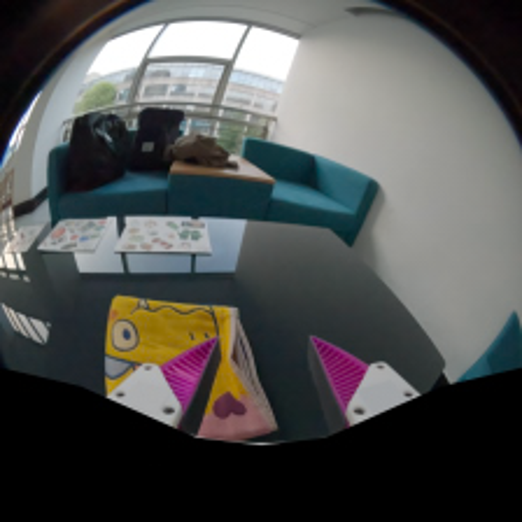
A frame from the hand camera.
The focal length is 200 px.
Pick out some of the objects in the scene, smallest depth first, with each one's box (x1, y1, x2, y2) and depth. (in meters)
yellow cloth book: [105, 296, 277, 440]; 0.195 m
white sticker sheet: [114, 217, 212, 254]; 0.398 m
brown cloth bag: [165, 133, 238, 168]; 0.779 m
black backpack: [128, 107, 184, 170]; 0.893 m
teal sofa: [242, 137, 378, 245]; 1.391 m

